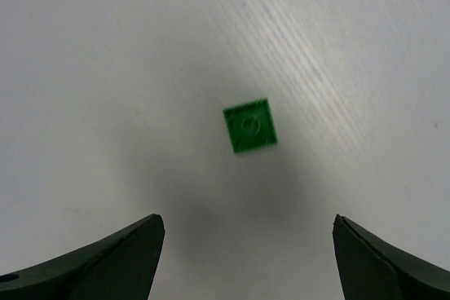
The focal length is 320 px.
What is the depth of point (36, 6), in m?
0.22
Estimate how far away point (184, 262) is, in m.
0.27
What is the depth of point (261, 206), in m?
0.26
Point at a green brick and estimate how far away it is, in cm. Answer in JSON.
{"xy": [249, 121], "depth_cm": 21.6}
